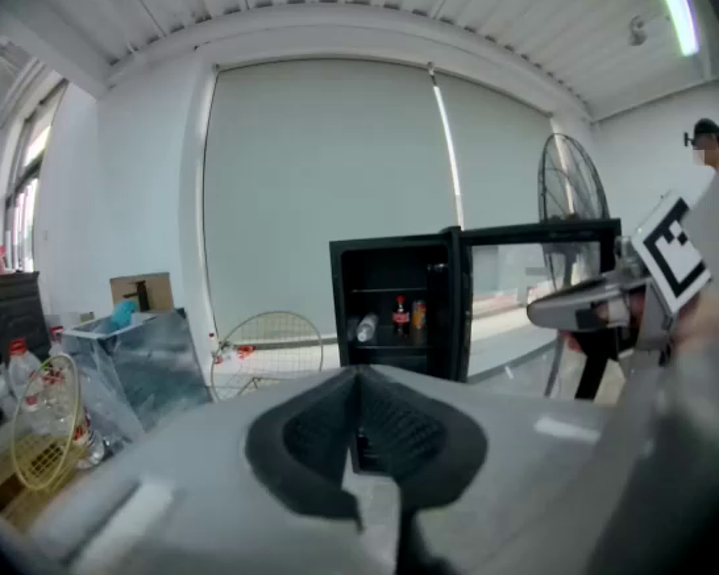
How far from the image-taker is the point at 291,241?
3.722ft

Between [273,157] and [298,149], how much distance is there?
16.5 cm

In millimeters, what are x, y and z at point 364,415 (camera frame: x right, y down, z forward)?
(3, 74, 106)

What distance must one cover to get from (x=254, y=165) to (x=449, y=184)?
4.228 feet

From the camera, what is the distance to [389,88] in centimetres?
101.3

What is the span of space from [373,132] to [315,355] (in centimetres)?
149.3

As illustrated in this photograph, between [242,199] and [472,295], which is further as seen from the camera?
[242,199]

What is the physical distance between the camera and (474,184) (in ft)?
3.989

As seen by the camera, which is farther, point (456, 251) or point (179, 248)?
point (179, 248)

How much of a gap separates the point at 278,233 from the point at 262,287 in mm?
352

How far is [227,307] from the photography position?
115.2cm

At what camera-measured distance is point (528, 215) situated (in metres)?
1.323

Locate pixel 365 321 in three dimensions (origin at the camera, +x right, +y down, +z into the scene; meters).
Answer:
(0.024, 0.138, 0.796)

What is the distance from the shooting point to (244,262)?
111.6 centimetres

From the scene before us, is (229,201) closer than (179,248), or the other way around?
(179,248)

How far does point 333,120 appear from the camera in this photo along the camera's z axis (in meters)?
1.017

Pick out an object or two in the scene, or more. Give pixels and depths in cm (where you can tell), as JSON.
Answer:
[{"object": "black fridge", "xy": [343, 305], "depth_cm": 61.5}, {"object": "cardboard box", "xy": [159, 290]}, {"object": "standing fan", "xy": [573, 213]}, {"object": "clear bottle", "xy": [368, 329]}, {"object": "soda bottle", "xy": [402, 319], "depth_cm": 73.3}]

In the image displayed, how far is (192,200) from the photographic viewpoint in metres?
0.934
